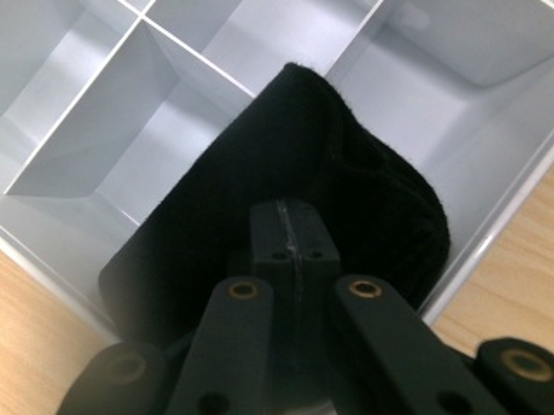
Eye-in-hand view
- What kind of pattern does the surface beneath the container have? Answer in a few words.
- Light wood grain
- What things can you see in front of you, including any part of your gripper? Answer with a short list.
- Black cloth item, white divided tray, wooden surface, your black gripper
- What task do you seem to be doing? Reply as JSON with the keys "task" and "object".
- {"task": "picking up or placing an item at a divided tray", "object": "black folded cloth item"}
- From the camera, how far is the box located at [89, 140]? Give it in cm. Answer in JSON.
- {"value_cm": 14.3}
